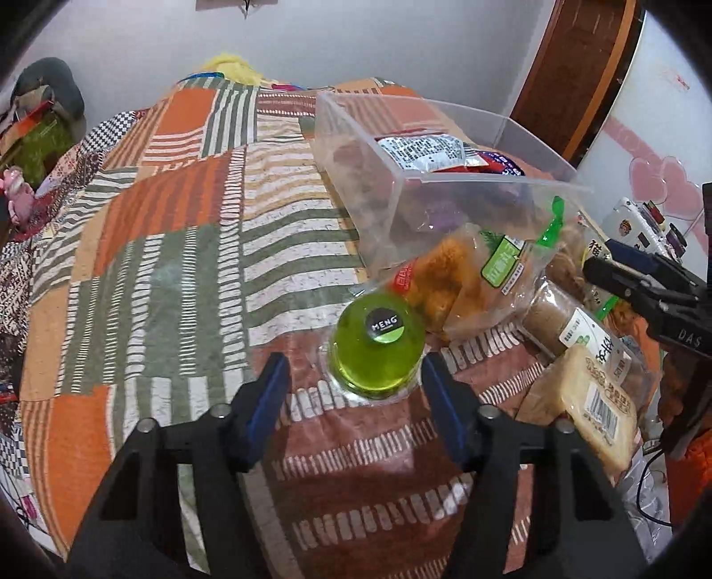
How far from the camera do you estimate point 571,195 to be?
182mm

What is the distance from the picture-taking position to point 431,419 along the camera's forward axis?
12.1 cm

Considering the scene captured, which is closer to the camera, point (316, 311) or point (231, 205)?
point (316, 311)

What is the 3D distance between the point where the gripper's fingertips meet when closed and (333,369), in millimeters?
16

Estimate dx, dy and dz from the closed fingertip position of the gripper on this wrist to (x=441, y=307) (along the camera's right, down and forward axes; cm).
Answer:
(4.4, -2.5, 0.9)

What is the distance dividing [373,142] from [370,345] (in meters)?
0.106

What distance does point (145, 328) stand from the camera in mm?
140

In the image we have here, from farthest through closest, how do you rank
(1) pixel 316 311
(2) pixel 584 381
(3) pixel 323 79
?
(3) pixel 323 79
(1) pixel 316 311
(2) pixel 584 381

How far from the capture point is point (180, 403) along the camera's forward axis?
12.0 cm

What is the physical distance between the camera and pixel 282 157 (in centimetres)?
26.1

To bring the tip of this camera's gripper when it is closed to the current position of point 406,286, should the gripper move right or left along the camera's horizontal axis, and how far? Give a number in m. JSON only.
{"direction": "right", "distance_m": 0.027}

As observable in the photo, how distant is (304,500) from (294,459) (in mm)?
22

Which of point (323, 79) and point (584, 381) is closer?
point (584, 381)

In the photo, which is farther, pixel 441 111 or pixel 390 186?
pixel 441 111

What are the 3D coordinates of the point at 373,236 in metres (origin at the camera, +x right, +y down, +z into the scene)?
(0.010, -0.032, 0.163)

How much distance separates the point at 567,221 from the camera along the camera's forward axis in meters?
0.156

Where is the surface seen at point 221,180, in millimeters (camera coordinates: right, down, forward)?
(-137, -111, 238)

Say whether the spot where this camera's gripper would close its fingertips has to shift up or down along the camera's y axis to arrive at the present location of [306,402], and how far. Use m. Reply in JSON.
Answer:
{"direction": "down", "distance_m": 0.022}

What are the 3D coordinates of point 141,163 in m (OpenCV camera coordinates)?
(-0.379, -0.221, 0.333)

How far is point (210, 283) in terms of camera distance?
0.172 m

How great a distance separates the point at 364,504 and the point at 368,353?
0.239 feet

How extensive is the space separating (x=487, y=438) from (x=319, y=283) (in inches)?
5.09

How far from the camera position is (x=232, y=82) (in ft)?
1.677

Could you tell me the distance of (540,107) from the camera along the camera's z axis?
1.369 meters

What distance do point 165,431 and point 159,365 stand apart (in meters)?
0.090

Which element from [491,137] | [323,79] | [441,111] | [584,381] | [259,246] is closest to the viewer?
[584,381]

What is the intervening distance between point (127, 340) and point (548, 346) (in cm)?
27.1
